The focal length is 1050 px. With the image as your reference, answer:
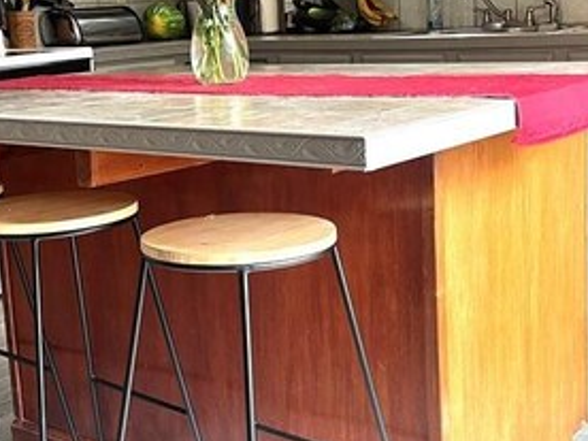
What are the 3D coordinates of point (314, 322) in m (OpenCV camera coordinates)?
(0.04, 0.20, 2.06)

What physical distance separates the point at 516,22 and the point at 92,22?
77.1 inches

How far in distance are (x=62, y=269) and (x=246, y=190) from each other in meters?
0.69

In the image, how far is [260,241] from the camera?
1.69 m

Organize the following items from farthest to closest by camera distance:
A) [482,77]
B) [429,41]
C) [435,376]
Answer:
[429,41]
[482,77]
[435,376]

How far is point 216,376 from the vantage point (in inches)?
89.8

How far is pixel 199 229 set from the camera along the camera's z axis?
1824 mm

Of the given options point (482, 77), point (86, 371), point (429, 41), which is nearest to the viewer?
point (482, 77)

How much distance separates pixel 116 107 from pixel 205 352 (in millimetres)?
599

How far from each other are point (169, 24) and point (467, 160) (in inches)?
142

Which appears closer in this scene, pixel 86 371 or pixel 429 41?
pixel 86 371

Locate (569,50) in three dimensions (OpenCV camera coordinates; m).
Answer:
(1.06, -0.66, 4.06)

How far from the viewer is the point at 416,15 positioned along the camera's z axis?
205 inches

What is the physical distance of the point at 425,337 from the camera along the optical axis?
1888 mm

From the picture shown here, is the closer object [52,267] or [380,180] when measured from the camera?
[380,180]

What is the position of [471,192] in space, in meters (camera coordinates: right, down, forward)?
(0.32, -0.05, 1.91)

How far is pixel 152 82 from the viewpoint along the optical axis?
2636 millimetres

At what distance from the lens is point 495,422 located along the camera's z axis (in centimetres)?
206

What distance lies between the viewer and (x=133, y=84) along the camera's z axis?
260cm

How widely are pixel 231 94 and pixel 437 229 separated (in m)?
0.59

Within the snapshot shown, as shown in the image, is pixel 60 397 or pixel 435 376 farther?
pixel 60 397

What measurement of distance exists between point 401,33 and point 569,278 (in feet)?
9.18

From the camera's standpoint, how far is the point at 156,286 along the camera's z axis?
2198mm
